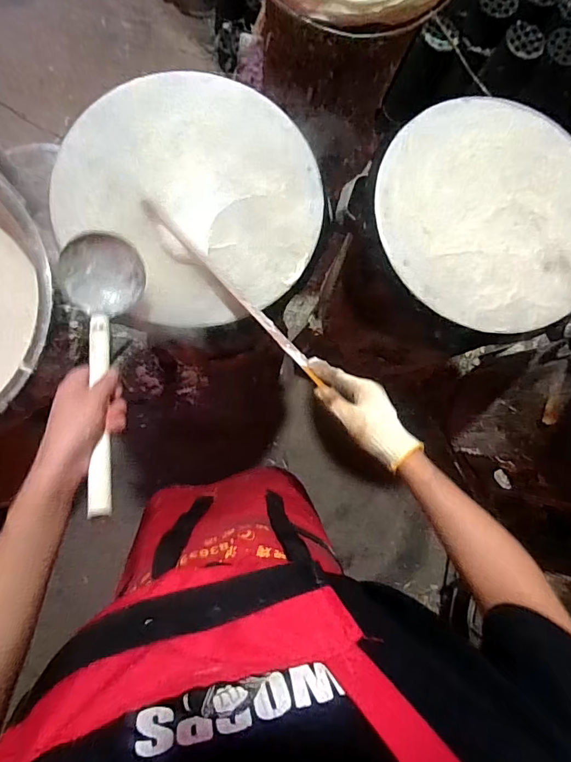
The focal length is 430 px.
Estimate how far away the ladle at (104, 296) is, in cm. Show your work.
Opposite edges: (77, 236), (111, 512)
Physical size: about 30.0 cm
Size in the image = sqrt((111 - 77)^2 + (512 - 236)^2) = 278 px
Depth = focal length * physical size / size in the image = 430 * 30.0 / 278 = 46.4 cm
